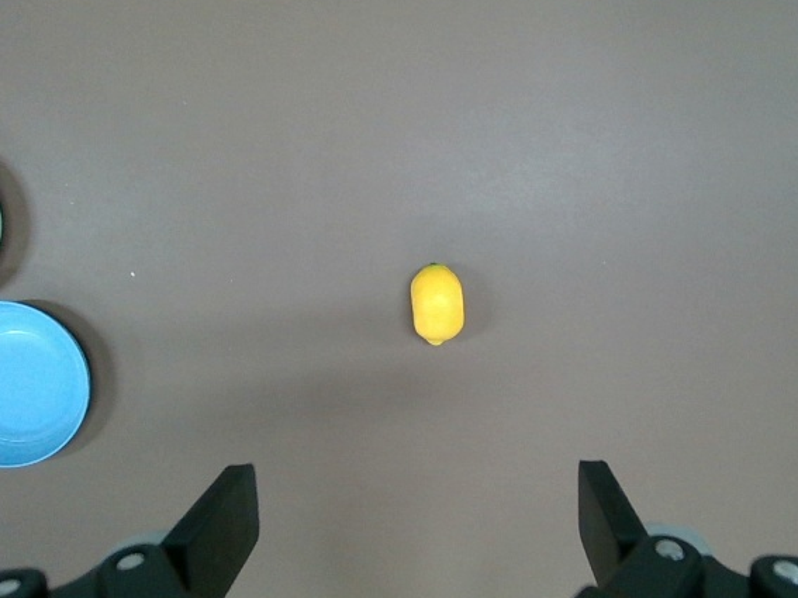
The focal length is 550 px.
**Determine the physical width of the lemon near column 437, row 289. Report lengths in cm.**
5.4 cm

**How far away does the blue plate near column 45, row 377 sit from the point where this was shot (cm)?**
64.6 cm

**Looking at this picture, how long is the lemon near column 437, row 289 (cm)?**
8.9 cm

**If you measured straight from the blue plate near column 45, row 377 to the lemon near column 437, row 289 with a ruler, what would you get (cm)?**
48.6 cm

